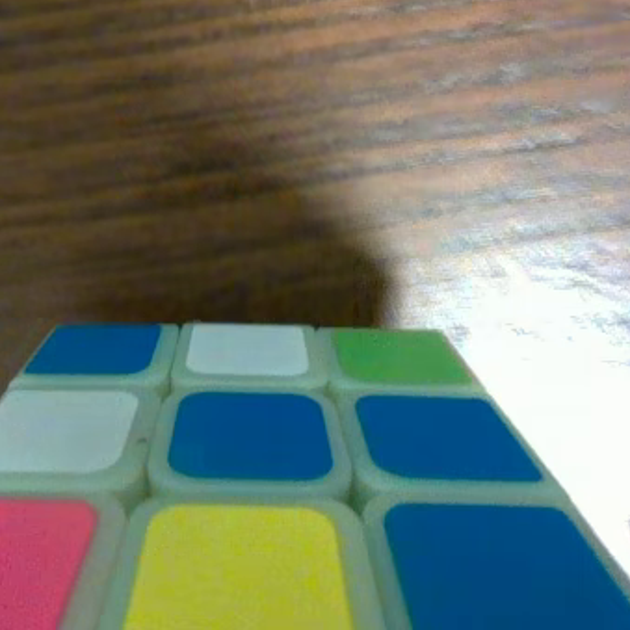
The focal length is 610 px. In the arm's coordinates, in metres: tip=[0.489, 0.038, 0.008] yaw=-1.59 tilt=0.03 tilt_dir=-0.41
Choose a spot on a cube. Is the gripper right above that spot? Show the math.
Cube: pixel (240, 564)
Where the gripper would land: (227, 466)
Gap right in the picture ≈ 0.001 m
Gap up in the picture ≈ 0.030 m (measured parallel to the ground, though from here the point appears below the landing spot)
Picture right, in the arm's axes = (cos(yaw), sin(yaw)) = (cos(-1.59), sin(-1.59)) = (-0.019, -1.000)
Picture up, in the arm's axes = (-sin(yaw), cos(yaw)) = (1.000, -0.019)
Move = gap right × picture right + gap up × picture up = 0.001 × (-0.019, -1.000) + 0.030 × (1.000, -0.019) = (0.030, -0.002) m
Goal = tip + move = (0.489, 0.038) + (0.030, -0.002) = (0.519, 0.036) m
Distance to move = √(0.030² + (-0.002)²) = 0.030 m
Lined up (within 0.02 m)? 0.030 ≥ 0.02, so no
